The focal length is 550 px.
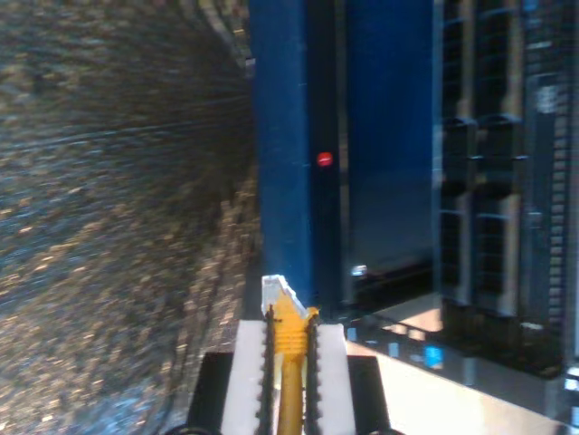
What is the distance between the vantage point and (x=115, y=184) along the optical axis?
0.329m

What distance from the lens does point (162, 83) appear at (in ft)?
1.115

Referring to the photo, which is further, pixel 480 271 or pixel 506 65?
pixel 480 271

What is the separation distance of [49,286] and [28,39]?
0.438 ft

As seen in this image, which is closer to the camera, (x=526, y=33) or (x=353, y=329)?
(x=526, y=33)

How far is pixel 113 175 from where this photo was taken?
32.8 centimetres

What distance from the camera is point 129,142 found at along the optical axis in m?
0.331

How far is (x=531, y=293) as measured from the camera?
13.18 inches

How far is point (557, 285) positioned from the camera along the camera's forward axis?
32.2 centimetres

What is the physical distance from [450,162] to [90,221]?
22.0 cm

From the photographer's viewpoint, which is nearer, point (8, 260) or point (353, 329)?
point (8, 260)

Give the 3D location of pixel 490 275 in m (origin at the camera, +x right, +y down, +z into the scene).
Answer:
(0.123, 0.038, 0.350)

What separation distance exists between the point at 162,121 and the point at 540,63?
0.719 ft

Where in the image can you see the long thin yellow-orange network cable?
(289, 363)

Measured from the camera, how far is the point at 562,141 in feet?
0.975

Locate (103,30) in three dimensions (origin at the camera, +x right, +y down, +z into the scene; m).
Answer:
(-0.109, -0.105, 0.314)

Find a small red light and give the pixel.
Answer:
[325, 160]

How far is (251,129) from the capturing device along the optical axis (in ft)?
1.277

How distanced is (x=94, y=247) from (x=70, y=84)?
93 mm
